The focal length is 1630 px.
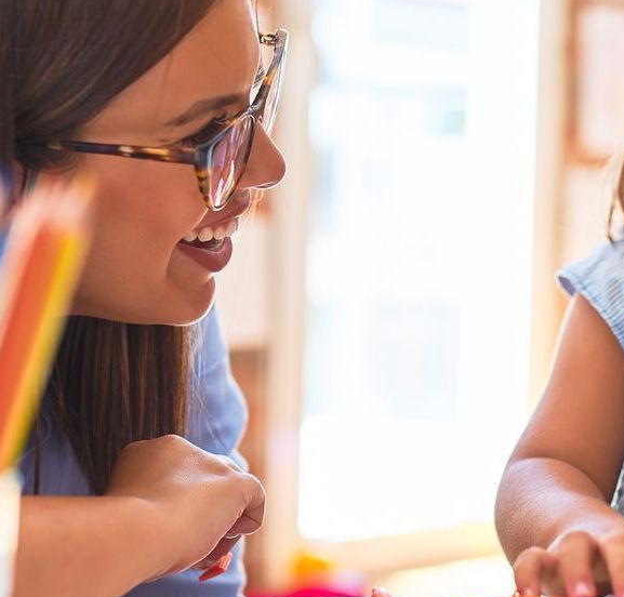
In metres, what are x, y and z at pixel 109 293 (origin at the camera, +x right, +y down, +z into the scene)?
(-0.12, 0.00, 1.00)

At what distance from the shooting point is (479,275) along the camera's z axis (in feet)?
12.7

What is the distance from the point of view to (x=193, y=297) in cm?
103

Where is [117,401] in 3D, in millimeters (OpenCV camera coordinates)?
(-127, 68, 1077)

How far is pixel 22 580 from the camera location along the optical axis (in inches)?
29.1

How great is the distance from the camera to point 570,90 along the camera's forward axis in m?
3.90

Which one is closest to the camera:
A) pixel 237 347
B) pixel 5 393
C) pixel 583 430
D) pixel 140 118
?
pixel 5 393

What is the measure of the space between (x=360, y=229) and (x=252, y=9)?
248 cm

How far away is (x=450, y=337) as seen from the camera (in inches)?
150

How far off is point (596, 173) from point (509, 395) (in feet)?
1.92

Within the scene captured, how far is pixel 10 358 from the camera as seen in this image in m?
0.44

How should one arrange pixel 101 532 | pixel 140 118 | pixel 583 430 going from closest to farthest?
pixel 101 532, pixel 140 118, pixel 583 430

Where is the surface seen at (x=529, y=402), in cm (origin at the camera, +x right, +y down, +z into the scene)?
(52, 25, 392)

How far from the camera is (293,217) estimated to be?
3277mm

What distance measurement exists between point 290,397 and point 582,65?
1.21 m

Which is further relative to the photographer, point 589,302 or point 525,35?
point 525,35

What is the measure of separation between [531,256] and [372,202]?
50 centimetres

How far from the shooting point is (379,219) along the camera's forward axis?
3.60 meters

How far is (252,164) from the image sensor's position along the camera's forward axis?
1054 millimetres

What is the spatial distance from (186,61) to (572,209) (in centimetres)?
299

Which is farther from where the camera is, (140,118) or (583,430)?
(583,430)

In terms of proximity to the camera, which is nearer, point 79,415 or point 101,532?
point 101,532

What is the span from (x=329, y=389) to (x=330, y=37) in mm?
748
